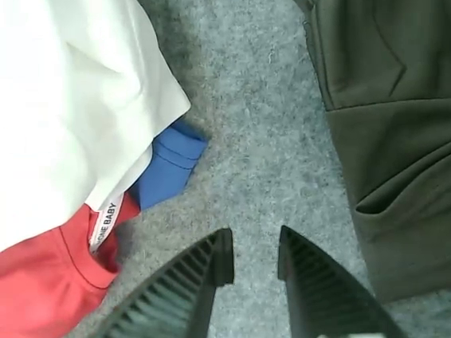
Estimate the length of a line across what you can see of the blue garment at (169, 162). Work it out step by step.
True size ≈ 5.5 cm
Edge pixels: (145, 209), (189, 125)
Size in pixels = √((189 − 145)² + (209 − 125)²) = 95 px
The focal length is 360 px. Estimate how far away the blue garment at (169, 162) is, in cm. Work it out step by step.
Distance from the camera = focal length × true size ÷ size in pixels = 360 × 5.5 ÷ 95 = 20.8 cm
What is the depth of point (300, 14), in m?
0.186
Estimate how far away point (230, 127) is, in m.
0.200
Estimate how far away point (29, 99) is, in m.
0.132
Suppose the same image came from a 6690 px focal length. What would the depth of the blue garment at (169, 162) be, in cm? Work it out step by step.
Distance from the camera = focal length × true size ÷ size in pixels = 6690 × 5.5 ÷ 95 = 387.3 cm
